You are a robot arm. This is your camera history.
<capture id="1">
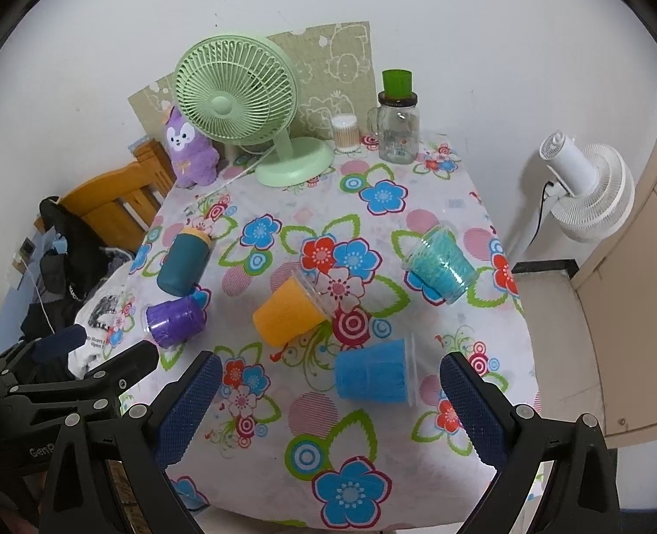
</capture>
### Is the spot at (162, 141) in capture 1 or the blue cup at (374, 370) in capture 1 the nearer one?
blue cup at (374, 370) in capture 1

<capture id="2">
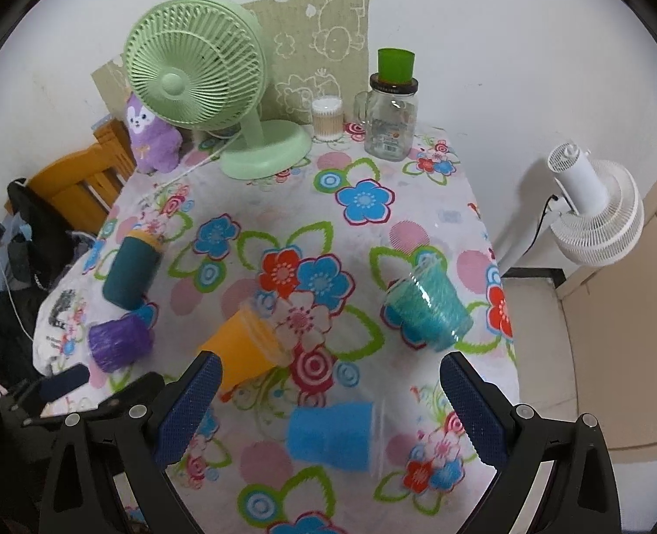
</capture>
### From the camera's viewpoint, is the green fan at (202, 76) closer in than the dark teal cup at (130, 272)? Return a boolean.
True

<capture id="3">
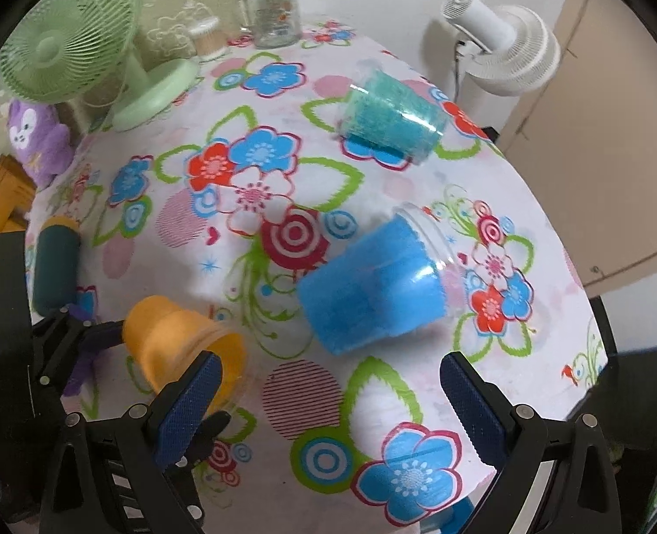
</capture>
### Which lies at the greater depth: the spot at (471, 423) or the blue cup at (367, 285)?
blue cup at (367, 285)

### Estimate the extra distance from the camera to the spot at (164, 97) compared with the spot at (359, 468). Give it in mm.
132

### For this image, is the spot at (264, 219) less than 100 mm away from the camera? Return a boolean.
False

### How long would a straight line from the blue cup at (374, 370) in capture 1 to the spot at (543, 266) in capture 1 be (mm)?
1300

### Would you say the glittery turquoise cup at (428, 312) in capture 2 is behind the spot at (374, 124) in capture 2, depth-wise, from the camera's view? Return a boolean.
False

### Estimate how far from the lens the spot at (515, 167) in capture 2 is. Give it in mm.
547

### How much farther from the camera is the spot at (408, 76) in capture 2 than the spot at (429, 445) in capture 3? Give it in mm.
144

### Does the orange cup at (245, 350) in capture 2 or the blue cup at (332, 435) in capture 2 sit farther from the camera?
orange cup

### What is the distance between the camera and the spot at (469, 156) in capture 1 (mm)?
614

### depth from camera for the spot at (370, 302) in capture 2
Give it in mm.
301

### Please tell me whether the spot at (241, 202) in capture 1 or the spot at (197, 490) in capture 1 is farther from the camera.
spot at (241, 202) in capture 1

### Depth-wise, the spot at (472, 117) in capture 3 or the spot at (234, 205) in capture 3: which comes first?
spot at (234, 205) in capture 3

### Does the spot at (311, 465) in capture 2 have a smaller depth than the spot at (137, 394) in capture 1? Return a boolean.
True

